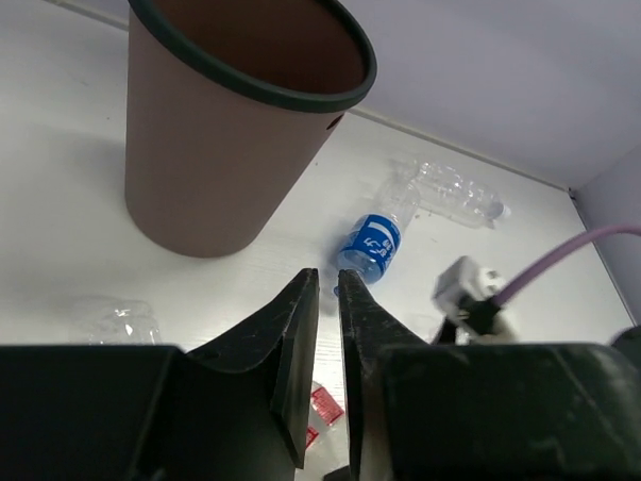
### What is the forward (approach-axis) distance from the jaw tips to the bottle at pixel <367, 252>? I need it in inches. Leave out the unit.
8.0

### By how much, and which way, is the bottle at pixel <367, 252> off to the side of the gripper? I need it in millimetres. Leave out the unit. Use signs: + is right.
+35

